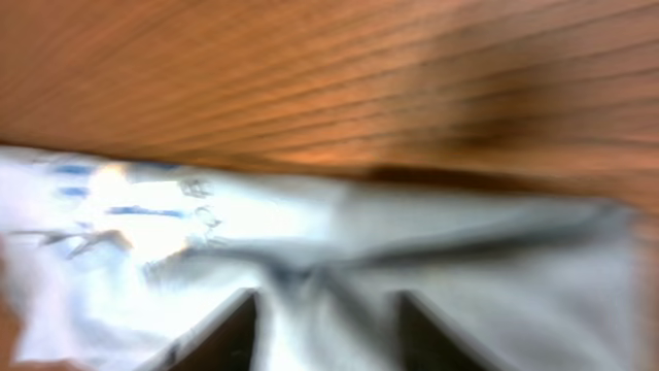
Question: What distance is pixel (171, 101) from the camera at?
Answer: It's roughly 0.178 m from the lens.

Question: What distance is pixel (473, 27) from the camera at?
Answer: It's roughly 0.112 m from the lens.

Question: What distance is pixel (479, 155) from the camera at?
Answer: It's roughly 0.124 m from the lens.

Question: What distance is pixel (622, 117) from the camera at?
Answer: It's roughly 0.104 m from the lens.

